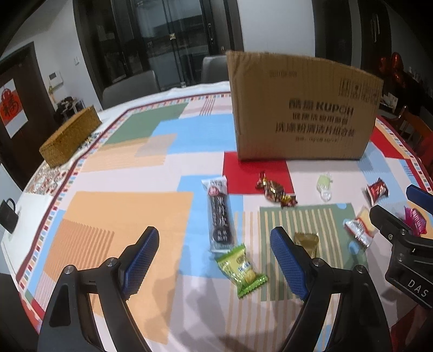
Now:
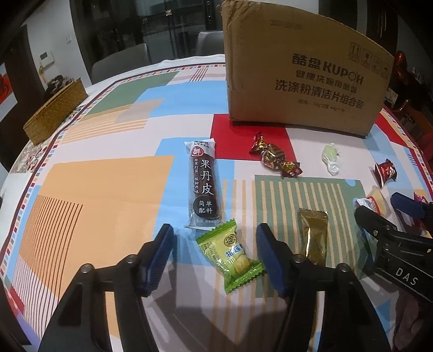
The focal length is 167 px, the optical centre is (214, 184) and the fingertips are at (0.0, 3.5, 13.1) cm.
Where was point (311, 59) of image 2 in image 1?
[305, 101]
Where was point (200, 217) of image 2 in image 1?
[218, 242]
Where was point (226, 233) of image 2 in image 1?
[238, 254]
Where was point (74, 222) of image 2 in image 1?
[106, 247]
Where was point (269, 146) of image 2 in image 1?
[271, 183]
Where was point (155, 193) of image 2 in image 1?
[180, 223]
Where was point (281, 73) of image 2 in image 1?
[280, 117]
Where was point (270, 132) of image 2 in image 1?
[272, 168]
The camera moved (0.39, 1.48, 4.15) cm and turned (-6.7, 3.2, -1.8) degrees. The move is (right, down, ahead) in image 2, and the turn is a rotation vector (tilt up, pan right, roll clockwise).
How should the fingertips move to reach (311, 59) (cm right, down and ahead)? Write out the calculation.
Same point in image 1: (305, 101)
Lens distortion: too large to triangulate
Depth by eye ≈ 11.5 cm
Right of the camera ≈ 10.2 cm
Down from the camera ≈ -13.1 cm
Offset = (right, down, depth) - fingertips = (10.2, -13.1, 11.5) - (0.0, 3.5, 13.1) = (10.2, -16.6, -1.6) cm
Would the fingertips close on that exact spot? no
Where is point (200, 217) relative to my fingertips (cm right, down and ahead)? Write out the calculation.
Same point in image 1: (218, 242)
Lens distortion: small
Without the rotation = (218, 242) rotated by (6.7, -3.2, 1.8) degrees = (207, 221)
Shift in x = 207 - 200 = 7 px, too small to triangulate
Depth by eye ≈ 11.9 cm
Right of the camera = (x - centre x) × depth / focal length = (200 - 214) × 11.9 / 167 = -1.0 cm
Down from the camera = (y - centre y) × depth / focal length = (217 - 184) × 11.9 / 167 = 2.4 cm
Offset = (right, down, depth) - fingertips = (-1.0, 2.4, 11.9) - (0.0, 3.5, 13.1) = (-1.0, -1.1, -1.2) cm
Would the fingertips close on that exact spot? maybe
